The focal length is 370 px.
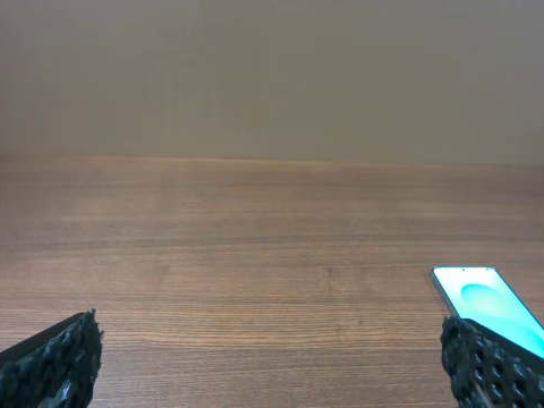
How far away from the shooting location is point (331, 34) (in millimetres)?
537

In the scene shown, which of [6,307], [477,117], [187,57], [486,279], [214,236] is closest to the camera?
[6,307]

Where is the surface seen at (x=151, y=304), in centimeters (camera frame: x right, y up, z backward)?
(-11.0, -9.1, -33.6)

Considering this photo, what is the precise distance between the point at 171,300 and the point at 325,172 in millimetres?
339

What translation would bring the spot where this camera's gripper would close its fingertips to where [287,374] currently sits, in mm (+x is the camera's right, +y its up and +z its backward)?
(11, -95, -182)

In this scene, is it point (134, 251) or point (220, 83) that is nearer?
point (134, 251)

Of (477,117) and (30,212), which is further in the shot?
(477,117)

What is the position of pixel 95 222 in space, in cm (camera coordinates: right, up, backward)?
(-21.4, -2.3, -44.9)

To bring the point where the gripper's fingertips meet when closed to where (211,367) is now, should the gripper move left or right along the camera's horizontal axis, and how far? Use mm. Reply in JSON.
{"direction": "left", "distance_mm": 47}

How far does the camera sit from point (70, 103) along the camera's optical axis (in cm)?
58.4

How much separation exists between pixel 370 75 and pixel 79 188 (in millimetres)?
462

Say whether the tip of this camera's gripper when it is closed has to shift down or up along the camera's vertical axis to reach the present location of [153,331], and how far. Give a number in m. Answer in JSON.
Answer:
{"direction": "down", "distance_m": 0.073}

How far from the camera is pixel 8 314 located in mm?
320

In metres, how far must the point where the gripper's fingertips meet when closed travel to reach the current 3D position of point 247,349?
0.218

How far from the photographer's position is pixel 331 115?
59.8 cm

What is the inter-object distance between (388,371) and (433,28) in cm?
48.7

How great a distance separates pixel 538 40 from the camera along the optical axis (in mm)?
544

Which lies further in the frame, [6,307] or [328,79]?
[328,79]

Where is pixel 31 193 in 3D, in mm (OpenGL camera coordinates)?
(-331, 15, -508)

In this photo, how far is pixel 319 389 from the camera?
10.51 inches

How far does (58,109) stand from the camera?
1.929ft

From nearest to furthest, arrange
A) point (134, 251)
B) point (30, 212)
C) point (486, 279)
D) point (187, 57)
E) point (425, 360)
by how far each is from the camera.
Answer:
point (425, 360), point (486, 279), point (134, 251), point (30, 212), point (187, 57)

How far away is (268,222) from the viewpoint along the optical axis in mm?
459

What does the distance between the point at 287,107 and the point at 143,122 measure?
23.5 centimetres

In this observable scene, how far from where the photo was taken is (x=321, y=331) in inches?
12.35

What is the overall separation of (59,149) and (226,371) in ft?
1.699

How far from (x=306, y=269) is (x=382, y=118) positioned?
335 mm
